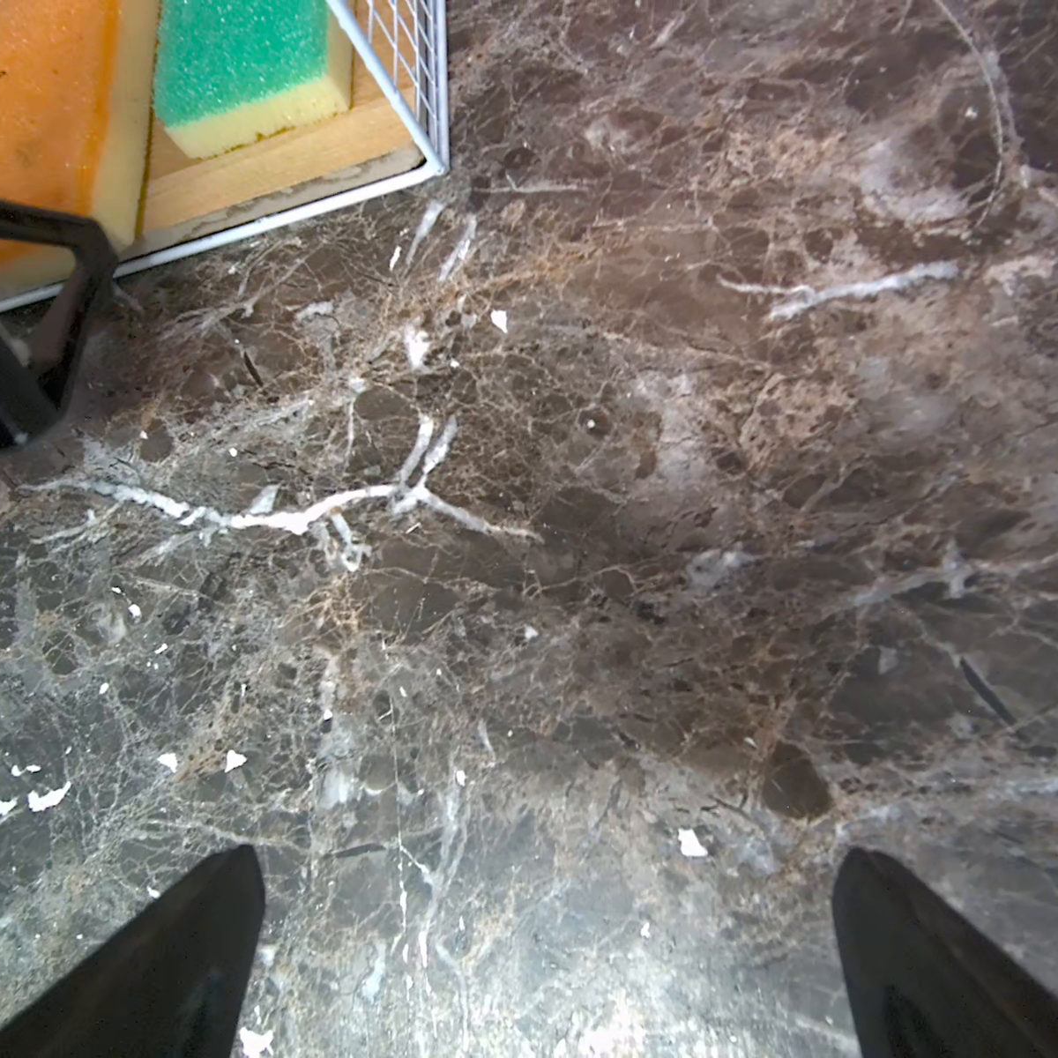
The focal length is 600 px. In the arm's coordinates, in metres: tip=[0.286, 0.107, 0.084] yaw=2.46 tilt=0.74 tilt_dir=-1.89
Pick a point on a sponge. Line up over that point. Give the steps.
Sponge: pixel (253, 60)
Spot straight below the gripper: (620, 803)
Error right in the picture ≈ -0.111 m
Error up in the picture ≈ 0.223 m
Picture right, in the arm's axes = (cos(yaw), sin(yaw)) = (cos(2.46), sin(2.46)) = (-0.777, 0.630)
Picture up, in the arm's axes = (-sin(yaw), cos(yaw)) = (-0.630, -0.777)
Move = error right × picture right + error up × picture up = -0.111 × (-0.777, 0.630) + 0.223 × (-0.630, -0.777) = (-0.054, -0.243) m
Goal = tip + move = (0.286, 0.107) + (-0.054, -0.243) = (0.232, -0.136) m
Distance to move = √((-0.054)² + (-0.243)²) = 0.249 m
Already lined up (within 0.02 m)? 0.249 ≥ 0.02, so no
